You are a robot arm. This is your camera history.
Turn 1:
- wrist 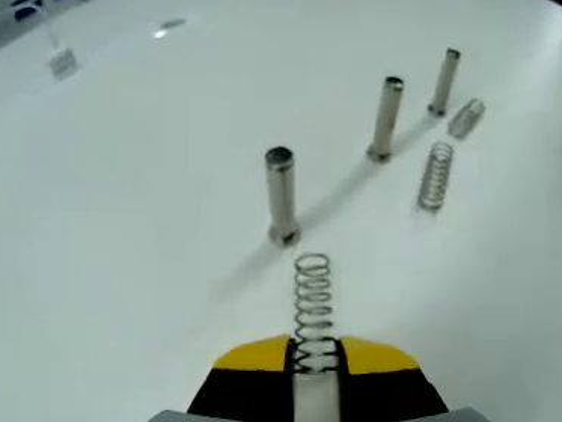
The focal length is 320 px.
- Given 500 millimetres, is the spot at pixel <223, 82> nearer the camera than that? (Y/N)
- Y
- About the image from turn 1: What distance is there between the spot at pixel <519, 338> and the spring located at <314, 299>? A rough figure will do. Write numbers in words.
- one hundred twelve millimetres
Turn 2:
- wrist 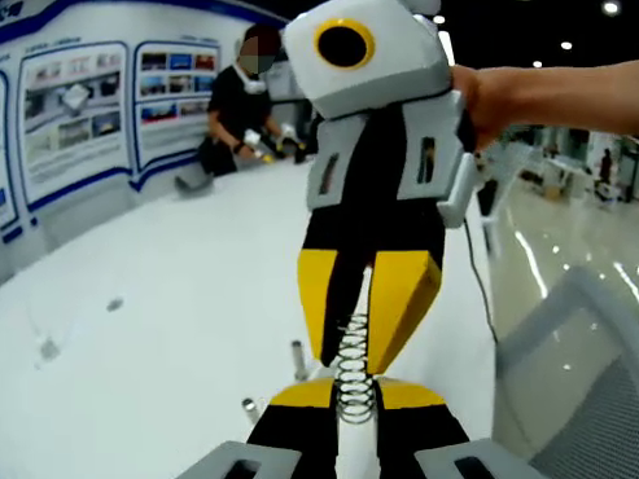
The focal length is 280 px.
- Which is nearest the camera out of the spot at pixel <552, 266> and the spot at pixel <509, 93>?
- the spot at pixel <509, 93>
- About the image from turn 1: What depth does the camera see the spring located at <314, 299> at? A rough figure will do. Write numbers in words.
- one hundred forty-nine millimetres
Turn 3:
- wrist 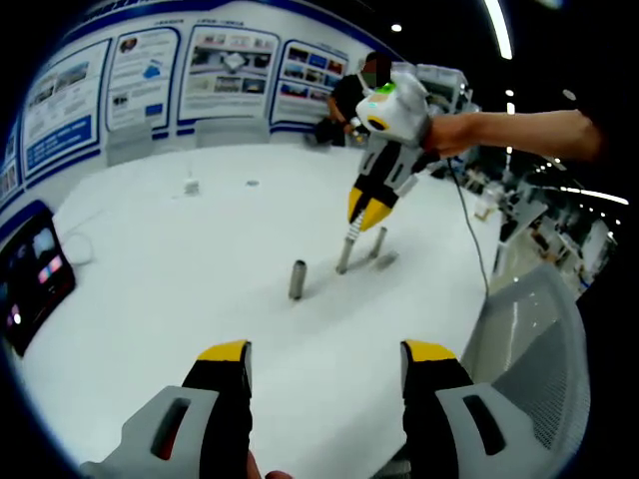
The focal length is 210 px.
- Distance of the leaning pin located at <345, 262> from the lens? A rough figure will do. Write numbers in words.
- three hundred four millimetres
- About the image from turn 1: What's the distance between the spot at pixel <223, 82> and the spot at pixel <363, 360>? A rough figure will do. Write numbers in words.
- two hundred fifty-six millimetres
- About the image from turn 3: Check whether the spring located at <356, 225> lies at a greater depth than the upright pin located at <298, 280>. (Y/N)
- Y
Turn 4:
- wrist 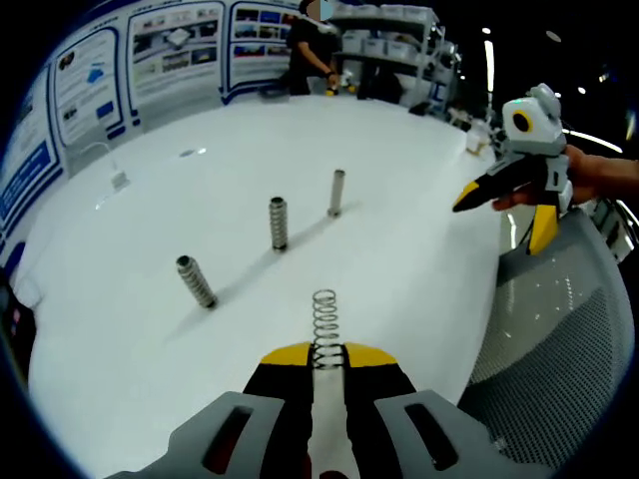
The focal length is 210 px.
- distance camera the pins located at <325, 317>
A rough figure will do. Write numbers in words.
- one hundred sixty-four millimetres
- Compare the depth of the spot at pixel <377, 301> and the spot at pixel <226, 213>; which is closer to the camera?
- the spot at pixel <377, 301>
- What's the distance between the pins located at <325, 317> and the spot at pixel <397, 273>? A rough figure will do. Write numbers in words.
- eighty-eight millimetres
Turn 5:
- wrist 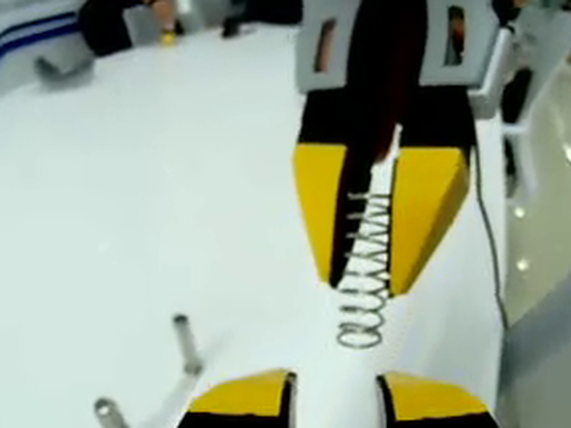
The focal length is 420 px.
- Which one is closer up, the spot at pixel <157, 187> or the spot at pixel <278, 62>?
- the spot at pixel <157, 187>
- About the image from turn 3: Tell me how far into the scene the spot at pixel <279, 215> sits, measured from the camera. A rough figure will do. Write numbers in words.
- four hundred twenty-two millimetres
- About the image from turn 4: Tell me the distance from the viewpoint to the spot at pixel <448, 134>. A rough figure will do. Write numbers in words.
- eight hundred forty millimetres
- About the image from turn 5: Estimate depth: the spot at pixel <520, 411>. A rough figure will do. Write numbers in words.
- two hundred seventy-five millimetres
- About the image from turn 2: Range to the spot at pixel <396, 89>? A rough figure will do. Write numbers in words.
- one hundred fifteen millimetres
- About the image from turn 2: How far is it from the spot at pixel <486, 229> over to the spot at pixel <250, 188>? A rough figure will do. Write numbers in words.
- nine hundred thirty-six millimetres
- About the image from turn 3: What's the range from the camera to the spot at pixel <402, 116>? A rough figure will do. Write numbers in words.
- one hundred eighty-one millimetres
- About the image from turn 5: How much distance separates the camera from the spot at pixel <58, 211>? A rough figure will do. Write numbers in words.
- four hundred seventy-eight millimetres
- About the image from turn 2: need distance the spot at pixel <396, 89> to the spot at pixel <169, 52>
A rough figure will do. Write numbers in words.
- two thousand five hundred fifty-four millimetres
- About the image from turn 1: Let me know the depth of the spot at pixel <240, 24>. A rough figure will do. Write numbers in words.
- three hundred sixty-six millimetres
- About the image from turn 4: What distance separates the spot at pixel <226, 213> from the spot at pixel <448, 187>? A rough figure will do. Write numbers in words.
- three hundred ninety-two millimetres
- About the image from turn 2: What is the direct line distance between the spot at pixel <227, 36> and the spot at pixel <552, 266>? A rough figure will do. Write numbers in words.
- three thousand eight hundred twenty-three millimetres
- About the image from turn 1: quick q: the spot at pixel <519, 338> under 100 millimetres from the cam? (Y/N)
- N
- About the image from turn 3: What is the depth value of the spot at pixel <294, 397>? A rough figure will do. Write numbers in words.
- one hundred fifty-nine millimetres
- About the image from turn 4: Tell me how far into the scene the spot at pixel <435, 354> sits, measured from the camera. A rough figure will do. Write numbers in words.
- one hundred forty-three millimetres
